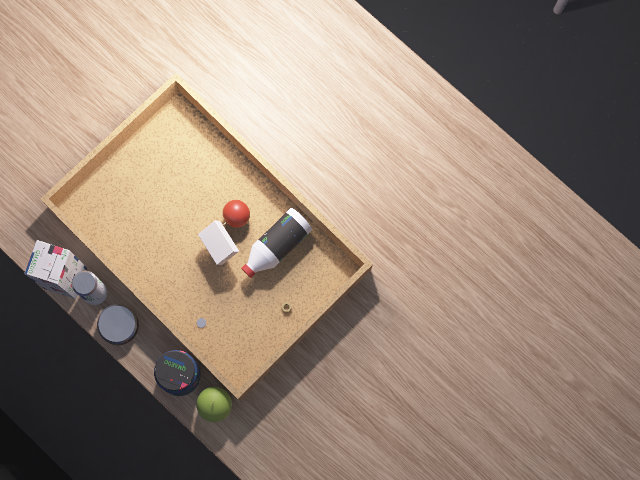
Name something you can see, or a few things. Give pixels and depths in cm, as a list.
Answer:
- box (218, 242): 252.3 cm

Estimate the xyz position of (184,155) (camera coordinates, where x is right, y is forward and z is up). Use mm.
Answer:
(-299, 2634, 187)

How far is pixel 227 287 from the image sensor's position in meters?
2.58

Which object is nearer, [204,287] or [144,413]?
[204,287]

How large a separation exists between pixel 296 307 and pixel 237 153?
0.37m

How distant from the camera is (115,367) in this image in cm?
343.0

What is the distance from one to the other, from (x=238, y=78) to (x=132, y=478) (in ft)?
4.24

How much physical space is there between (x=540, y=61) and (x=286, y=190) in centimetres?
136.8

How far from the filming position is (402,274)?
101.95 inches

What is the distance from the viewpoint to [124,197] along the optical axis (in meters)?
2.61

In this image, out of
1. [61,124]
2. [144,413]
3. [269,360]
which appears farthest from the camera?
[144,413]

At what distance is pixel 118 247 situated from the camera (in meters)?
2.59

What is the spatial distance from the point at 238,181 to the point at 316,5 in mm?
448

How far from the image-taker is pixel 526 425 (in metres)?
2.53

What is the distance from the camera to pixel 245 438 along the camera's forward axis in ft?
8.25

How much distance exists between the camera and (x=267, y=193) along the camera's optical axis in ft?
8.59

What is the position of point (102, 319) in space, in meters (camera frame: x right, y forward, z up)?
(-0.461, 2.526, -0.168)
